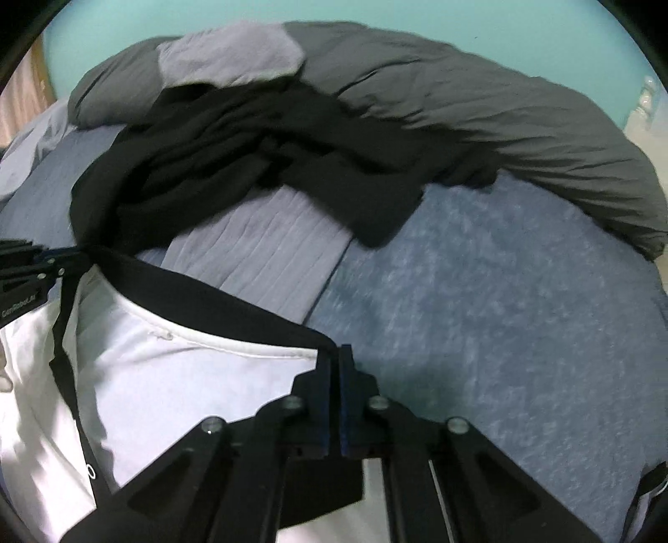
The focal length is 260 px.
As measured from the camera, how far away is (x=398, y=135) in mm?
271

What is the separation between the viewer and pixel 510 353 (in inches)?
6.19

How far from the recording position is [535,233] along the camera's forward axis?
237 millimetres

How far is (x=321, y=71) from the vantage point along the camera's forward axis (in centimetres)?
28.9

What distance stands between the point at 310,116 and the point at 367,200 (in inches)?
4.04

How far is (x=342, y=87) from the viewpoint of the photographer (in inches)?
11.69

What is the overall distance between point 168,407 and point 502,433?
21.0 centimetres

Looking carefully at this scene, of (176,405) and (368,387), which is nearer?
(368,387)

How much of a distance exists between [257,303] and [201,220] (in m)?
0.091

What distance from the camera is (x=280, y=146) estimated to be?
7.96 inches

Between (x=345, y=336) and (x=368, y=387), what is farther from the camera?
(x=345, y=336)

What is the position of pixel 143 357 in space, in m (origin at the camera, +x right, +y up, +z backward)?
(-0.122, -0.046, -0.127)

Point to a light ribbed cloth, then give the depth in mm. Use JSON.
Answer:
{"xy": [267, 259], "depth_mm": 175}

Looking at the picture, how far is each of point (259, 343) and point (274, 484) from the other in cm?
9.7

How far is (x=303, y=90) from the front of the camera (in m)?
0.217

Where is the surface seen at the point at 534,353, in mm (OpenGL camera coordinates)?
(162, -55, -157)

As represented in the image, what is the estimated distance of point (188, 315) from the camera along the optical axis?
0.140m

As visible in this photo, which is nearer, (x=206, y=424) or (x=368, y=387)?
(x=206, y=424)

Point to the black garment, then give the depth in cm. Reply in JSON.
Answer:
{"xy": [201, 159], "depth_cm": 18.1}
